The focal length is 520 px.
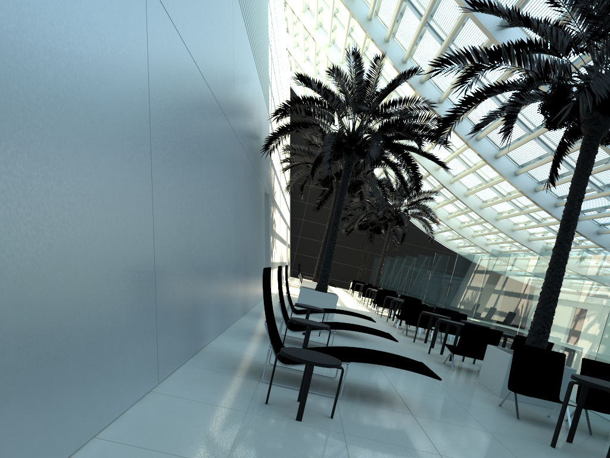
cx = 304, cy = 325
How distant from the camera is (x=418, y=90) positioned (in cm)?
1873

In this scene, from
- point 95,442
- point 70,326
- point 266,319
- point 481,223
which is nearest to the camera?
point 70,326

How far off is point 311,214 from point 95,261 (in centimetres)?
3546

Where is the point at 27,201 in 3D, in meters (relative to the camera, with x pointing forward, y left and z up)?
(2.37, 1.27, 0.57)

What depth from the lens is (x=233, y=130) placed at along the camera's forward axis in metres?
8.94

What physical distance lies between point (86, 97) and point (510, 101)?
556 cm

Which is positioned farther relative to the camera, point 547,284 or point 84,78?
point 547,284

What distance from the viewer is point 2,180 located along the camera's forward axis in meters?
2.18

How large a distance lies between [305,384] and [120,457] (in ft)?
5.72

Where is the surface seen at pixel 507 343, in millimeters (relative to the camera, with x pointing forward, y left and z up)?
(12028, -4684, -404)

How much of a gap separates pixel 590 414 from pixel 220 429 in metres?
6.25

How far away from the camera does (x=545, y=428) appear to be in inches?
246

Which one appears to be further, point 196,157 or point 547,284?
point 547,284

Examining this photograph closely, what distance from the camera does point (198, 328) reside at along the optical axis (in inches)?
239

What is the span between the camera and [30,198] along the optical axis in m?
2.40

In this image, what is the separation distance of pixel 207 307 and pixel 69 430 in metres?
3.89

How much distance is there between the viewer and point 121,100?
3.57m

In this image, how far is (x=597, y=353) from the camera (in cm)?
757

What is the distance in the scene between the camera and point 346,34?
69.9 ft

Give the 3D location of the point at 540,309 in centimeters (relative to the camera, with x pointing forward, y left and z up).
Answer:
(803, -363, 26)

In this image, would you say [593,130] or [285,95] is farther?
[285,95]

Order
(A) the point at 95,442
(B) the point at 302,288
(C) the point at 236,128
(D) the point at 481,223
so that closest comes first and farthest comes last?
(A) the point at 95,442 → (C) the point at 236,128 → (B) the point at 302,288 → (D) the point at 481,223

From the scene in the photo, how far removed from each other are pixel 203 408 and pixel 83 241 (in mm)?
1682
